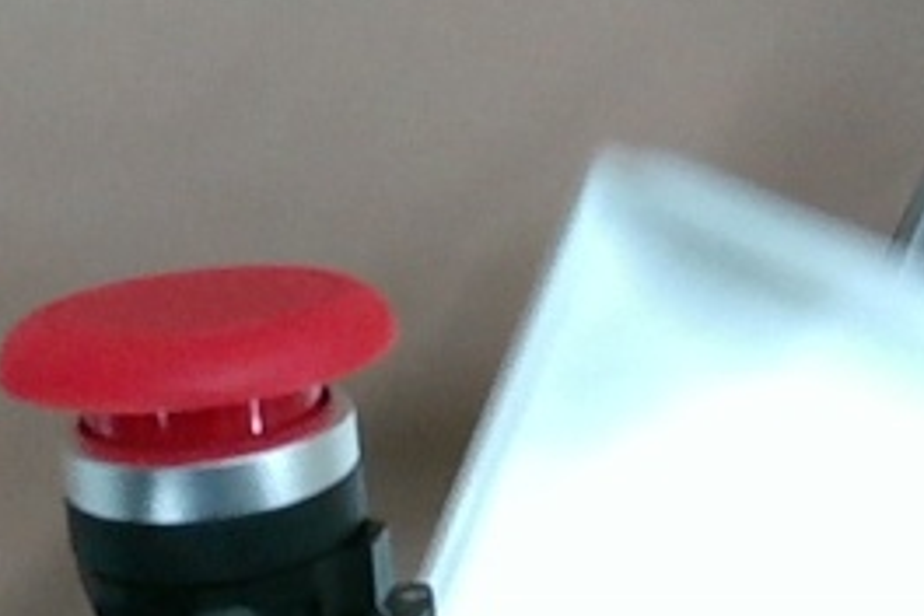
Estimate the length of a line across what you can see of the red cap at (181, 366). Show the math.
True size ≈ 3.9 cm
Opposite edges: (6, 387), (388, 342)
Apparent size = sqrt((388 - 6)^2 + (387 - 342)^2) = 385 px
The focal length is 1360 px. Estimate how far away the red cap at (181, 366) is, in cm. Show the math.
Depth = focal length * true size / apparent size = 1360 * 3.9 / 385 = 13.8 cm
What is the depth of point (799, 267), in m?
0.23
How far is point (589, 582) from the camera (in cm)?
25.6
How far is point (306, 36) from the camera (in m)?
0.38
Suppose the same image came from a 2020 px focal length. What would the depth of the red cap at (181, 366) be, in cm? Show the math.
Depth = focal length * true size / apparent size = 2020 * 3.9 / 385 = 20.5 cm
